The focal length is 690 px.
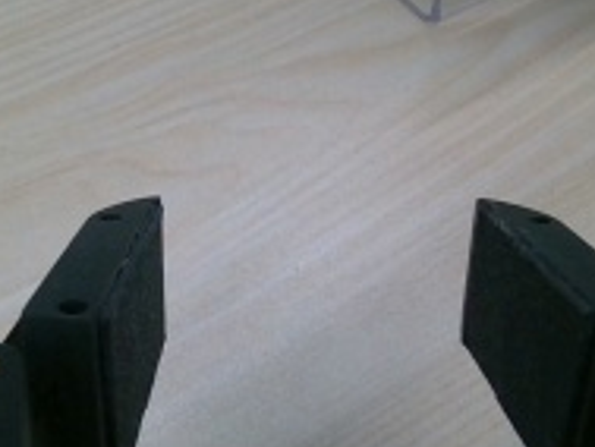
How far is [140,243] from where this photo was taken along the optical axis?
9.6cm

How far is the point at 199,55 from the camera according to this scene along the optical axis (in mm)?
204

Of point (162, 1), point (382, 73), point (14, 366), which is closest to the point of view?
point (14, 366)

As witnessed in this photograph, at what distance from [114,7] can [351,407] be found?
147mm

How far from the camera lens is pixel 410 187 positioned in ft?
0.58

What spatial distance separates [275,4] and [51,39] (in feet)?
0.23

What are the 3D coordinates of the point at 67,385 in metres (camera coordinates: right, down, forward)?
(-0.026, 0.019, 0.076)

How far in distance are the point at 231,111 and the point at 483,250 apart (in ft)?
0.34

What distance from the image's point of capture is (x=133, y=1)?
0.22 meters

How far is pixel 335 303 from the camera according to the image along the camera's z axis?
0.515ft

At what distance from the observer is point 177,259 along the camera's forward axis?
0.540 ft

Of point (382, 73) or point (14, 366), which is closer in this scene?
point (14, 366)

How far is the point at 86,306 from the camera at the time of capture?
77 mm

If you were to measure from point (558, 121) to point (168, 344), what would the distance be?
0.390 feet

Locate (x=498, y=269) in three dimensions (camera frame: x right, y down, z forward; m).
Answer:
(0.029, 0.007, 0.100)

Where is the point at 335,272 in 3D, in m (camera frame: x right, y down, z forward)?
(0.009, 0.012, 0.162)

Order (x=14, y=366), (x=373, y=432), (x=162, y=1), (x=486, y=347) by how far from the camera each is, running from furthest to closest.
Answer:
(x=162, y=1)
(x=373, y=432)
(x=486, y=347)
(x=14, y=366)

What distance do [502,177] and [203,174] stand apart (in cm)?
7.7

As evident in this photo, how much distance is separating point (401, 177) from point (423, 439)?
0.07m

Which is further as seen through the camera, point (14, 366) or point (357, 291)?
point (357, 291)

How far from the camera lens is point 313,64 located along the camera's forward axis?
0.20 m

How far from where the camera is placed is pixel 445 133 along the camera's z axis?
0.18m
